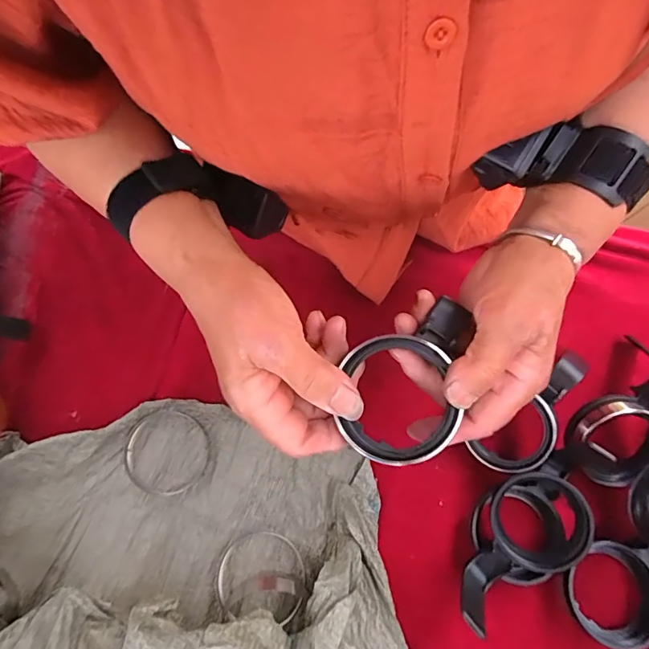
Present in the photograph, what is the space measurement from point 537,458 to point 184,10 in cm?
37.0

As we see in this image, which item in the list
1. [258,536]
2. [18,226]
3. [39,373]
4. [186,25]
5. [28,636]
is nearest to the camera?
[186,25]

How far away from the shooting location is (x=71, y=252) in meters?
0.474

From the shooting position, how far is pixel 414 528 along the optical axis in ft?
1.260

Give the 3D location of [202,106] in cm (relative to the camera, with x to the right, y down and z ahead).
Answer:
(-5.8, -10.3, 21.6)

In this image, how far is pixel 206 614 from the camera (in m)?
0.371

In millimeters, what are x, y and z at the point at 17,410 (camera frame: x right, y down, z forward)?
(-288, 81, 428)

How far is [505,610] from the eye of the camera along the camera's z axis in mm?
367

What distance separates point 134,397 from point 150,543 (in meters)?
0.128

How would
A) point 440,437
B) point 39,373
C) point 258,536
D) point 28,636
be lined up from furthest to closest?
1. point 39,373
2. point 258,536
3. point 28,636
4. point 440,437

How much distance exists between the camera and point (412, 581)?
0.371 meters

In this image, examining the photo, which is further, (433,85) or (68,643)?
(68,643)

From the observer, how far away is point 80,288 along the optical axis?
1.513 ft

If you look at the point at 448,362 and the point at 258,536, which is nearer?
the point at 448,362

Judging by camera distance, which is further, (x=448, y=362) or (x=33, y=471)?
(x=33, y=471)

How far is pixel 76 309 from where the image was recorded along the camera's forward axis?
0.455 metres

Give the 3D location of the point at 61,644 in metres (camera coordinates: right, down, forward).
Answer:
(-0.176, 0.214, 0.305)

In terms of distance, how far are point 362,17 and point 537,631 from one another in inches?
17.23

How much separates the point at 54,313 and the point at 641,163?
1.615ft

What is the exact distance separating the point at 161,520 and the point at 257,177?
30.6cm

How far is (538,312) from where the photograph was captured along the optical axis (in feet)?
0.764

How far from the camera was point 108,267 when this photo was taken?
1.520ft

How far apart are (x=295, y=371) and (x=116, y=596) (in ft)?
0.960
